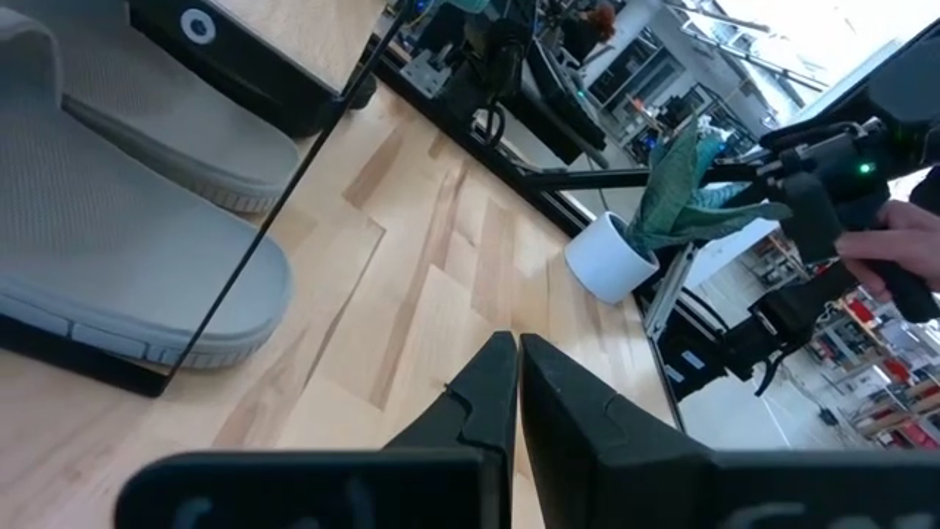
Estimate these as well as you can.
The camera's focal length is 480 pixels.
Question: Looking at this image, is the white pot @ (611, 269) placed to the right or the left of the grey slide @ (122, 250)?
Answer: right

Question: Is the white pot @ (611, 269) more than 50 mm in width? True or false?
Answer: true

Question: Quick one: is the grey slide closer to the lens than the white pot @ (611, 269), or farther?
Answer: closer

